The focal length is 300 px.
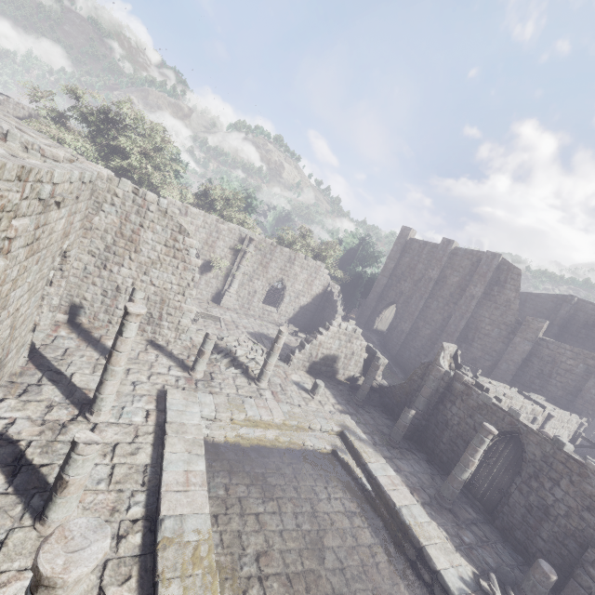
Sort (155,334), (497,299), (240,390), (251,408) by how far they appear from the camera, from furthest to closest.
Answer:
(497,299), (155,334), (240,390), (251,408)

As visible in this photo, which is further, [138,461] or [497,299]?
[497,299]

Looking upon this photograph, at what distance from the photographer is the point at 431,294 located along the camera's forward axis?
29.8 metres

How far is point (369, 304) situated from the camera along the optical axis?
1351 inches

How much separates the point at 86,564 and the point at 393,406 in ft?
62.9

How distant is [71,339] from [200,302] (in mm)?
12030

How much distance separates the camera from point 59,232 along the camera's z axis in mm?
9938

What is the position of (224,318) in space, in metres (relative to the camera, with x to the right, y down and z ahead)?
(-5.73, 1.64, 23.34)

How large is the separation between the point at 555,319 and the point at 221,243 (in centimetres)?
3294

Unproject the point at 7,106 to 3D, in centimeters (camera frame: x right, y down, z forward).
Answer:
(-2321, -1531, 2384)

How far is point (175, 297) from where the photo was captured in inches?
606

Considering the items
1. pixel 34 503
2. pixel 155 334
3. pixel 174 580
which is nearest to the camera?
pixel 174 580

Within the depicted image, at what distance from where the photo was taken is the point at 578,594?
9.99 m

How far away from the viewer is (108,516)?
701cm

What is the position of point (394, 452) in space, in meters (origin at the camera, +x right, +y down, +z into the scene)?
(5.00, 7.96, 15.30)

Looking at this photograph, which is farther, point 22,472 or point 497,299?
point 497,299

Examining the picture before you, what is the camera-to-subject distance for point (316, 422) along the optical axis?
14188mm

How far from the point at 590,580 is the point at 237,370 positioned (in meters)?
15.4

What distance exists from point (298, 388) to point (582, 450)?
29.2 meters

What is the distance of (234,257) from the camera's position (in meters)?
25.6

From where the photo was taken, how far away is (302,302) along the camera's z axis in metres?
29.5

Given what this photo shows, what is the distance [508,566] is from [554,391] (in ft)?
52.0

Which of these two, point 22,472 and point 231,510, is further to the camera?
point 231,510
